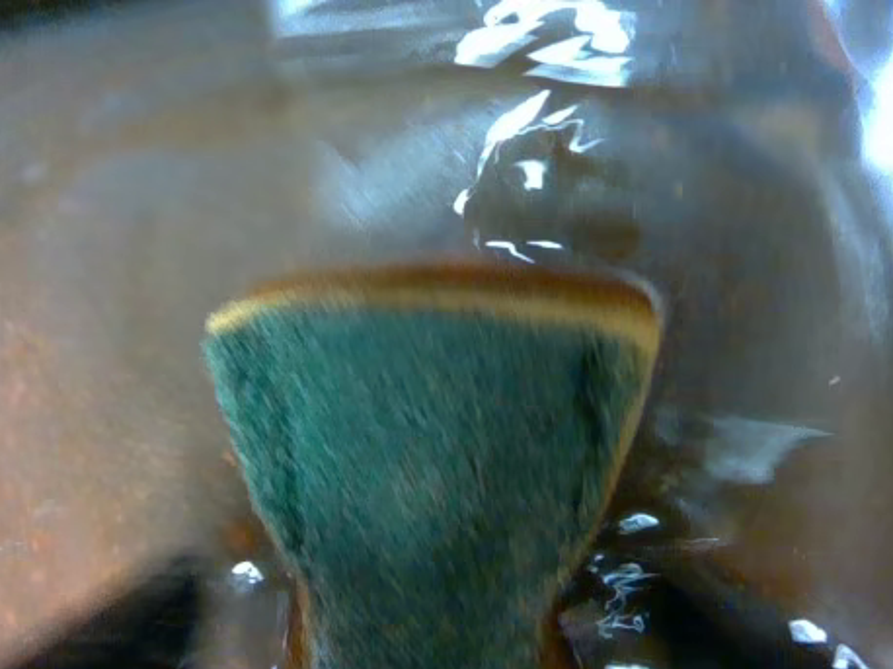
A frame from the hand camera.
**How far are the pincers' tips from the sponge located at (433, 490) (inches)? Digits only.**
0.6

